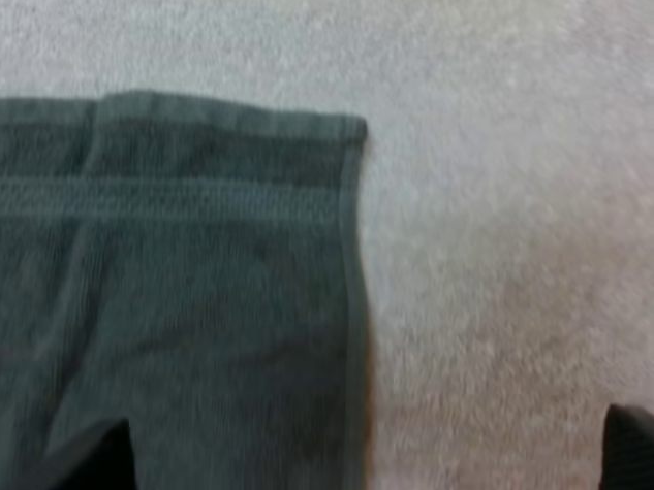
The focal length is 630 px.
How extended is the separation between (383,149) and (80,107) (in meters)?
0.16

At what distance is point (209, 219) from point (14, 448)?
0.14 meters

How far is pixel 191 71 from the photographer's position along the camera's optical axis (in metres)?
0.35

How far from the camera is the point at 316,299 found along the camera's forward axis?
0.30 metres

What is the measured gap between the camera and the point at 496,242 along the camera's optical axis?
1.017ft

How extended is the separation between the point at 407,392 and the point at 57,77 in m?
0.25

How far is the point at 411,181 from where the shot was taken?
1.071ft

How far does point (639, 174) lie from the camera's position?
0.32 meters

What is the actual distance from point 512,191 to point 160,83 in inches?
7.76

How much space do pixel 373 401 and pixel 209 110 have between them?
17.0 cm

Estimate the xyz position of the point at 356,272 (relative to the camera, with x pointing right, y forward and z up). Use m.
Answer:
(0.015, 0.306, -0.014)

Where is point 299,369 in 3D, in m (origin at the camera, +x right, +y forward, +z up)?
(-0.013, 0.293, -0.058)

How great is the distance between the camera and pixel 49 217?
315 millimetres

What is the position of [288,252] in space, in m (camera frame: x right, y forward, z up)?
(-0.019, 0.307, -0.004)

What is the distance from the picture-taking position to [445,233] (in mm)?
316

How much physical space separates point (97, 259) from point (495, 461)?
0.685 feet

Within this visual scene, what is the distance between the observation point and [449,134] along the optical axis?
33.1cm

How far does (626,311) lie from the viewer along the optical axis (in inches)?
11.93
